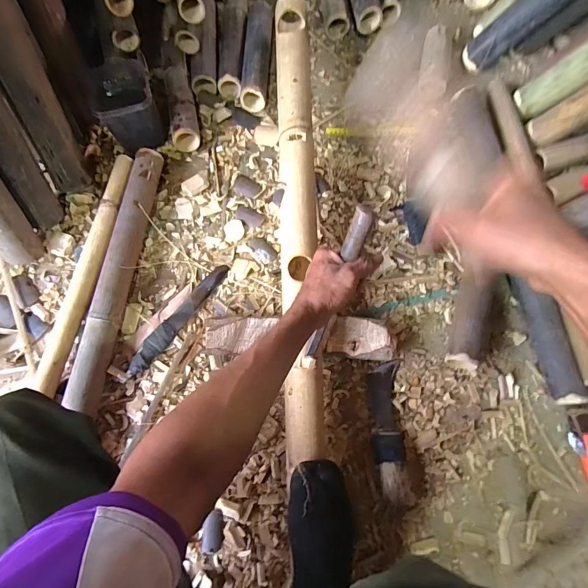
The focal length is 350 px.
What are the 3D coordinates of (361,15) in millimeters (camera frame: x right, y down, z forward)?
(145, -610, 831)

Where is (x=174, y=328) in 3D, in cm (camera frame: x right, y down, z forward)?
(-22.4, 6.6, 64.2)

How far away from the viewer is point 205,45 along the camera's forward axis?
783 mm

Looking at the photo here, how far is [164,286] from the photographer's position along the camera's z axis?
678mm

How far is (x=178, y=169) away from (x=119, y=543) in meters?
0.719

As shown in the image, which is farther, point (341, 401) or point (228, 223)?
point (228, 223)

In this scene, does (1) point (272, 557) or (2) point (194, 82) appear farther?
(2) point (194, 82)

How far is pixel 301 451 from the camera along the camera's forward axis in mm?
516

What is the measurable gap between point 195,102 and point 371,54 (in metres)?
0.419

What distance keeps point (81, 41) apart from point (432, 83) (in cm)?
71.7

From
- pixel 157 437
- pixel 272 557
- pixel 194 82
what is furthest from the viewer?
pixel 194 82

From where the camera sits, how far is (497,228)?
292mm

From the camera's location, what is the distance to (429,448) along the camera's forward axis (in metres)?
0.613

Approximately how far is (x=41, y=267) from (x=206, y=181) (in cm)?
36.7

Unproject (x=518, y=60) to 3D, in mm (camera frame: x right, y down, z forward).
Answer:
(503, -522, 861)

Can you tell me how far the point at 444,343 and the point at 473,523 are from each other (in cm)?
30.3

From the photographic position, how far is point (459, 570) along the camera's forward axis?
55.4 cm

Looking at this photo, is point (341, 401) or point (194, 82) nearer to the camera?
point (341, 401)

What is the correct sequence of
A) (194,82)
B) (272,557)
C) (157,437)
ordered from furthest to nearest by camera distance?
(194,82) → (272,557) → (157,437)

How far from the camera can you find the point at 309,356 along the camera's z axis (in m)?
0.548

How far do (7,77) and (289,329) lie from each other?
59.9 cm

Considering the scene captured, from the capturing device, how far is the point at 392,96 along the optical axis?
0.840m

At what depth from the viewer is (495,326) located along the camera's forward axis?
2.206ft
